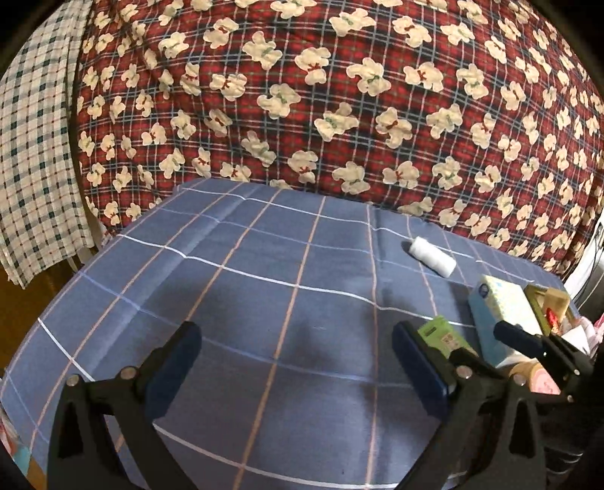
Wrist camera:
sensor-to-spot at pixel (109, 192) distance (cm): 51
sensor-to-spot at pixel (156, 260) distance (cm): 25
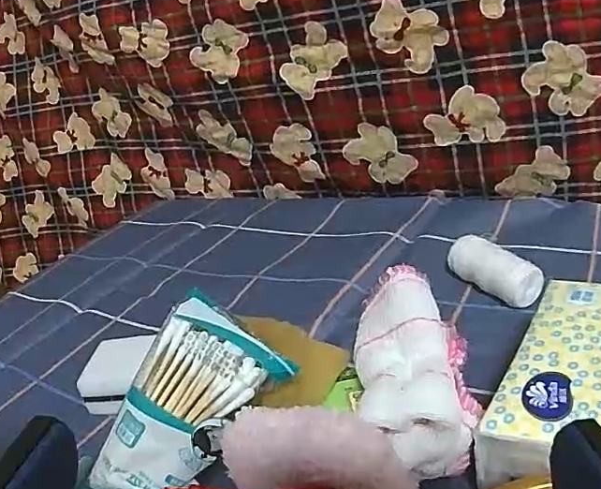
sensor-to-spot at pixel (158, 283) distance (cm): 52
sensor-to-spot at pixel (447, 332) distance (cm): 26
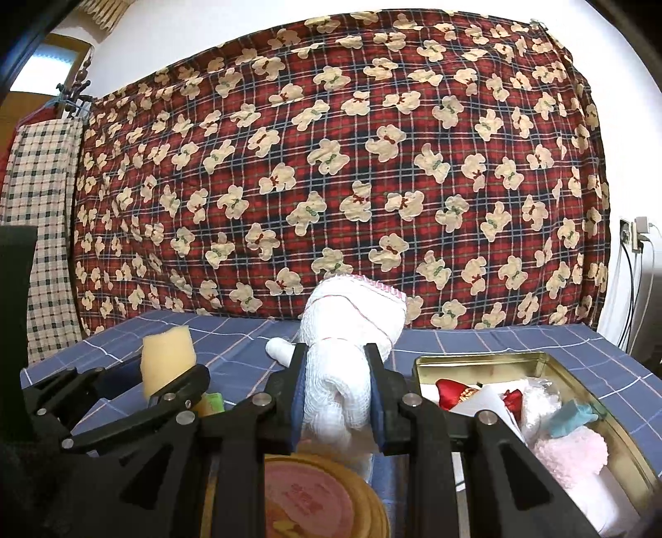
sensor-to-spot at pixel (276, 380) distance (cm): 9
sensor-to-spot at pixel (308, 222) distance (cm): 46
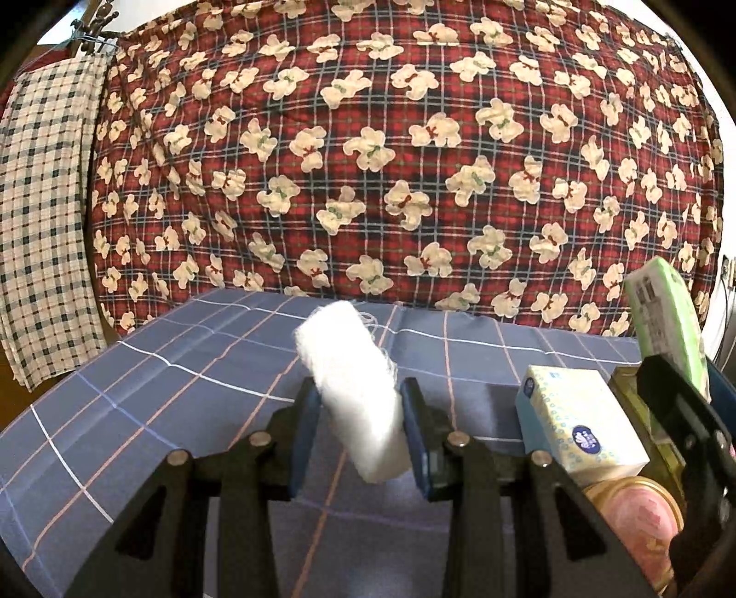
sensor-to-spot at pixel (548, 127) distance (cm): 29
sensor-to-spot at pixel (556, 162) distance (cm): 32
